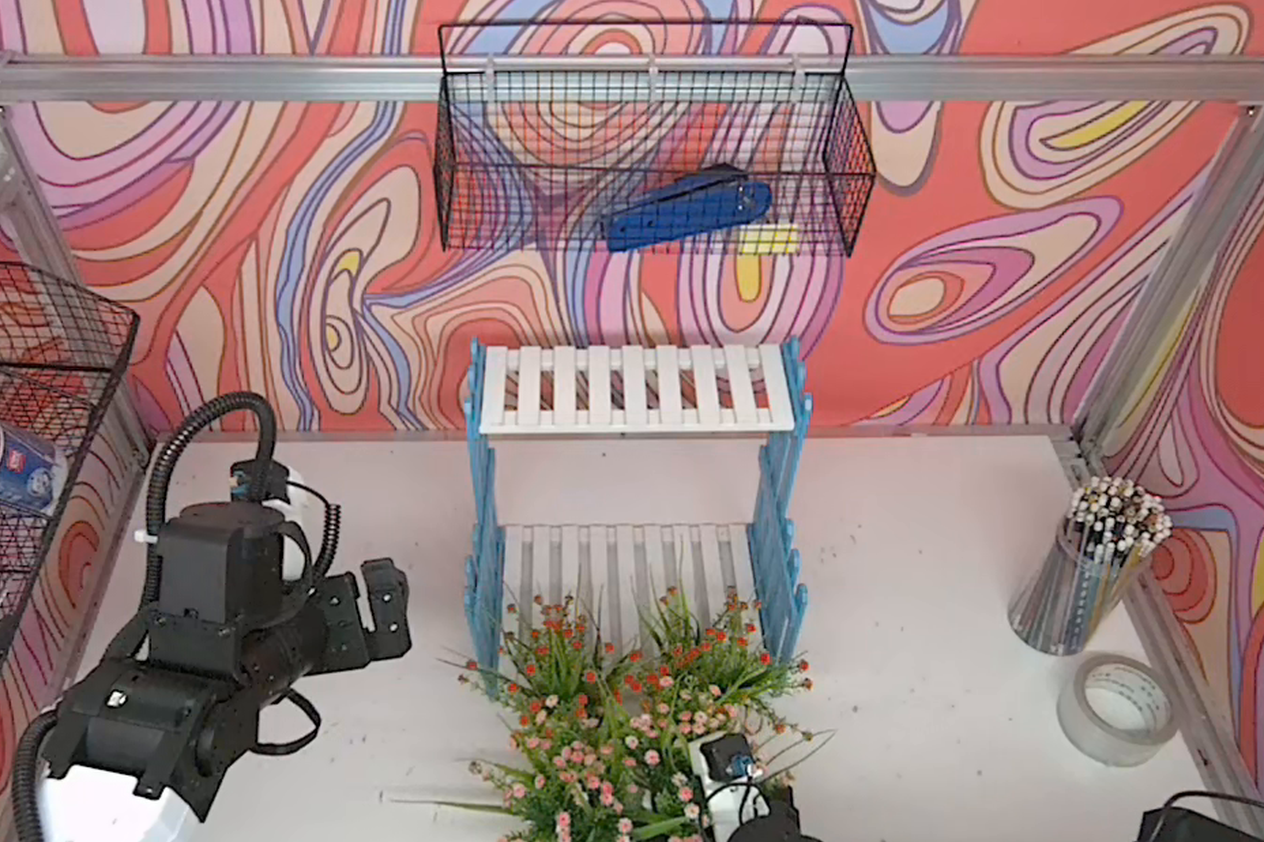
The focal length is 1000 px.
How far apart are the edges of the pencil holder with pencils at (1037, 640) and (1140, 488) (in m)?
0.186
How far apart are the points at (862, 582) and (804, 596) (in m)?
0.266
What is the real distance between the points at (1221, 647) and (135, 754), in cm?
104.1
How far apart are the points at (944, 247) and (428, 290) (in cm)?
56.5
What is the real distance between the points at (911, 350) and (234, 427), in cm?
83.3
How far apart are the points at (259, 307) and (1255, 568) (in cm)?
107.2
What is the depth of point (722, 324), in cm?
115.6
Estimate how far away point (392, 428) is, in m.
1.245
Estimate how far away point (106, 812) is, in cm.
45.9
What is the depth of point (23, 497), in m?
0.787
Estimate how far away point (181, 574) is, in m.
0.527
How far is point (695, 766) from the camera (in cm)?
78.7
